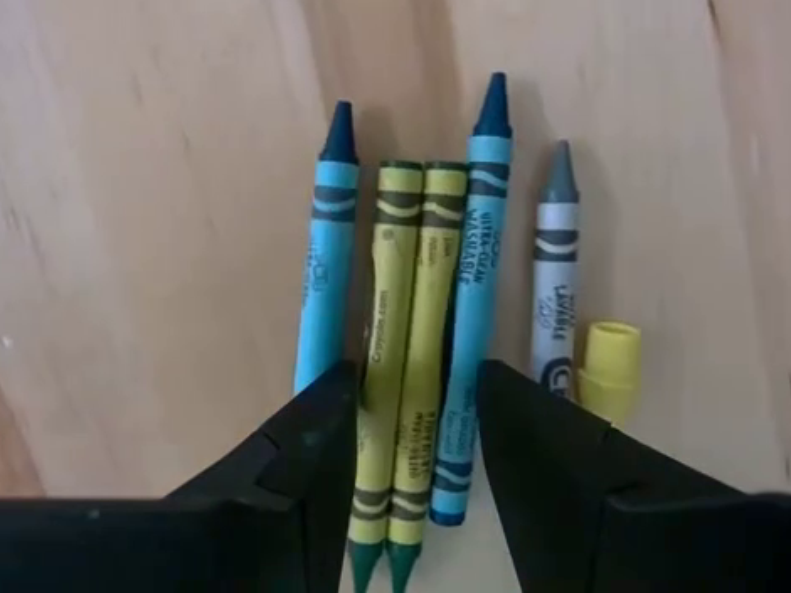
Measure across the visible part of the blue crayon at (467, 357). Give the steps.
True size: about 9.0 cm
Edge pixels: (450, 524), (497, 73)
Size in the image = sqrt((497 - 450)^2 + (524 - 73)^2) = 453 px
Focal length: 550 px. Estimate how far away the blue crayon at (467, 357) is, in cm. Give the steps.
Distance = focal length * true size / size in the image = 550 * 9.0 / 453 = 10.9 cm
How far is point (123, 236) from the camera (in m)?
0.11
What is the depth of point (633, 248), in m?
0.12
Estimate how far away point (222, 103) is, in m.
0.11
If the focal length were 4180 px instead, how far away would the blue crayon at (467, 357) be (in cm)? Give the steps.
Distance = focal length * true size / size in the image = 4180 * 9.0 / 453 = 83.0 cm
